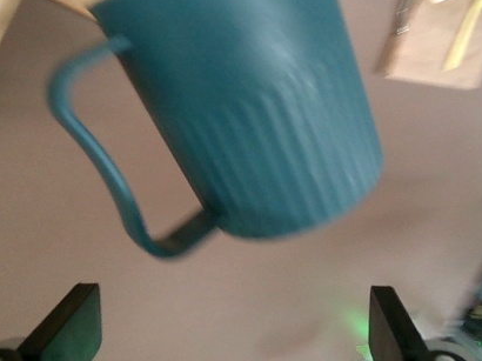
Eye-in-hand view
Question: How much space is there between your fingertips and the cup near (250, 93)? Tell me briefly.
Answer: From the end effector fingertips to the cup near (250, 93) it is 75 mm.

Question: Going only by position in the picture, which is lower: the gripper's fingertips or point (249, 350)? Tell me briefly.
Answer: Point (249, 350) is lower in the picture.

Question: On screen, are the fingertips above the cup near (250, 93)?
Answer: No.

